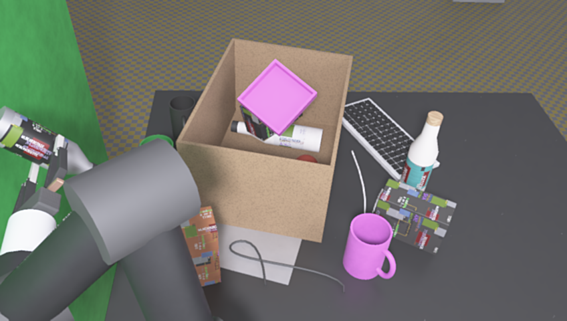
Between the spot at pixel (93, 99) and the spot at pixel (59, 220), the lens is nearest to the spot at pixel (59, 220).
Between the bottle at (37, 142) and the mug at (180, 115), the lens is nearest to the bottle.
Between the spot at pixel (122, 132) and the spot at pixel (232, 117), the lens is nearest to the spot at pixel (232, 117).
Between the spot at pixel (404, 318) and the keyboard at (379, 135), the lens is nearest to the spot at pixel (404, 318).
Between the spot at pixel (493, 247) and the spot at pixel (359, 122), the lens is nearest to the spot at pixel (493, 247).
